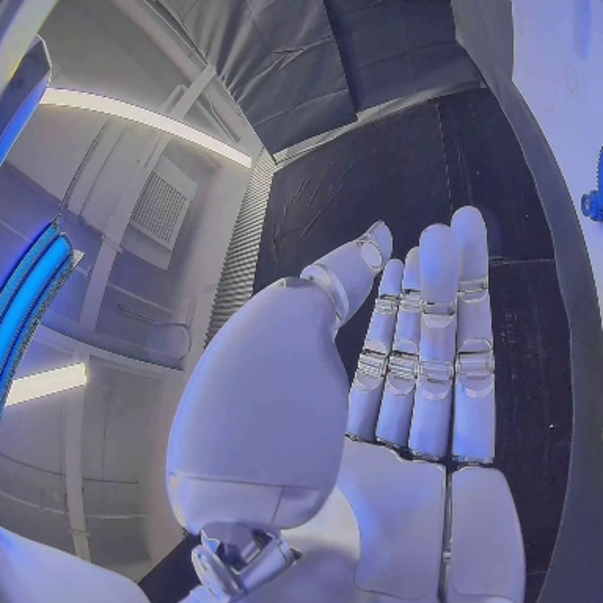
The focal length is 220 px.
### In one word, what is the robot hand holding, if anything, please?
Nothing

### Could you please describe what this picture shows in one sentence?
A pale robotic hand with jointed fingers is seen close up in an indoor space, with dark surfaces behind it and a ceiling with strip lights to the left.

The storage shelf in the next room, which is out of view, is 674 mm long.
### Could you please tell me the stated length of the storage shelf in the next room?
674 mm

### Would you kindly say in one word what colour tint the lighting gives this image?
Blue

### What's the range from the camera to the point at (379, 175)? Use m. Answer in JSON.
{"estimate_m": 0.88}

